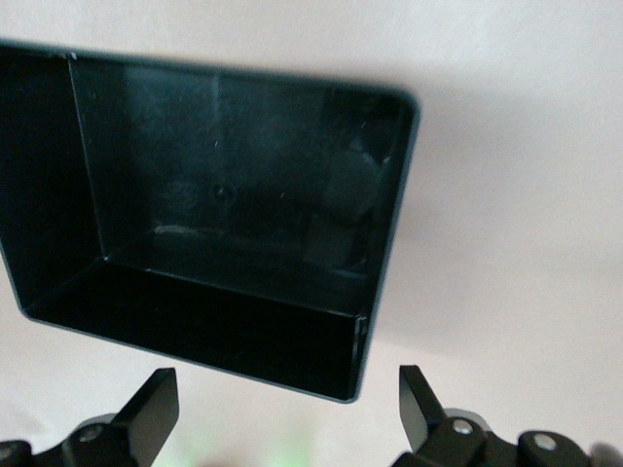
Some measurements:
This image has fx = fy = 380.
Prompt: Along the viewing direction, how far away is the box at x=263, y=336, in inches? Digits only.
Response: 14.3

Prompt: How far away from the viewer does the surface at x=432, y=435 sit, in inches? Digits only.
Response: 4.1

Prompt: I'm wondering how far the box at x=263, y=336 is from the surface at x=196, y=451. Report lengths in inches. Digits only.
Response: 13.4

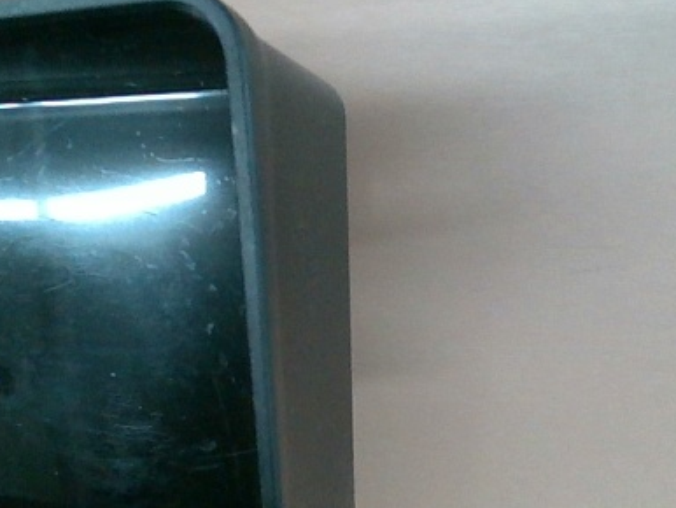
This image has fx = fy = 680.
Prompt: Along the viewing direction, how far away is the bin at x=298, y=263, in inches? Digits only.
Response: 5.7

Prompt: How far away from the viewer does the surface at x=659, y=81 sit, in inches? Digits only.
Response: 11.0

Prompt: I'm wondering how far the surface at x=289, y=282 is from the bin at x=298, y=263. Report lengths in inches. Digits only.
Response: 0.3

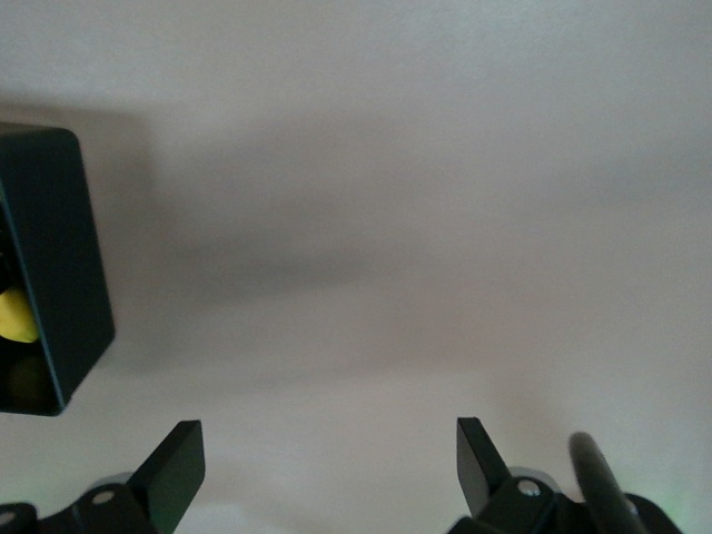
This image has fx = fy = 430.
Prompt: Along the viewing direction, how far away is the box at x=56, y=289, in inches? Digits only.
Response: 13.6

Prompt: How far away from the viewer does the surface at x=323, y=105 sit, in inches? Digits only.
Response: 13.7

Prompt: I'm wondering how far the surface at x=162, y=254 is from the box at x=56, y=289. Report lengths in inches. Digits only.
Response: 3.7

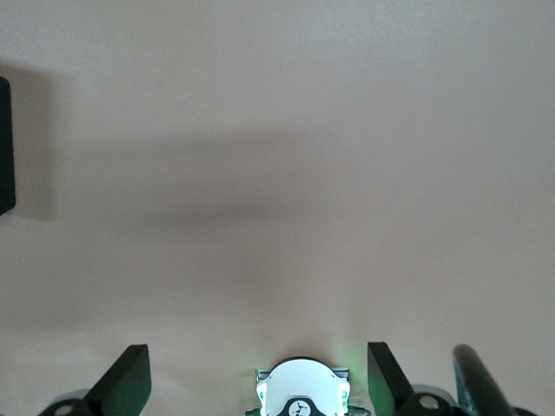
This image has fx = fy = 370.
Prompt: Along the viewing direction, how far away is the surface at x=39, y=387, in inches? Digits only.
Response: 32.2

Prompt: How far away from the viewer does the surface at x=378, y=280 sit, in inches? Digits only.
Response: 25.9

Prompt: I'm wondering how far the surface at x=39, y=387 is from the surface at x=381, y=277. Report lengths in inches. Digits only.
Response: 30.9

